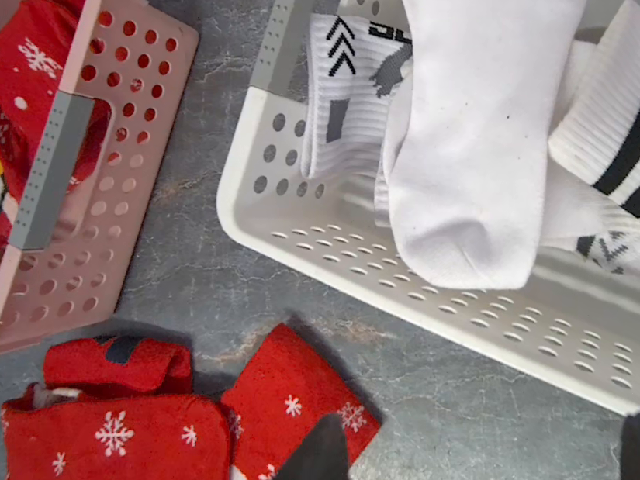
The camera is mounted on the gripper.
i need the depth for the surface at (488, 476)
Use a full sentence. In this image, the depth of the surface at (488, 476) is roughly 28.3 cm.
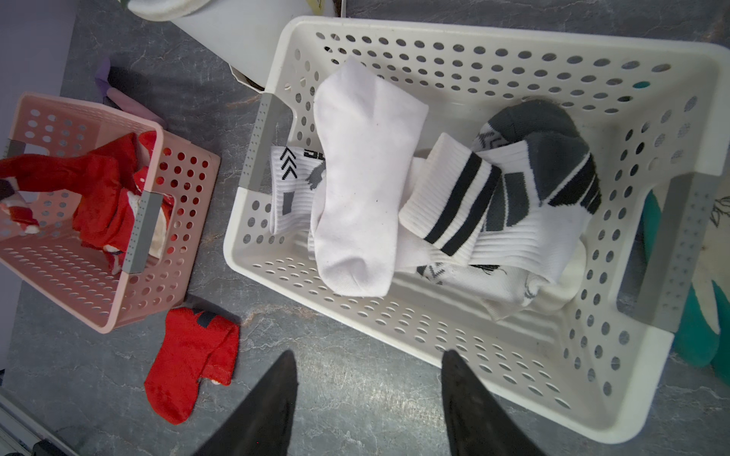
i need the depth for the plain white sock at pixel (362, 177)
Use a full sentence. In this image, the depth of the plain white sock at pixel (362, 177) is roughly 20.0 cm.
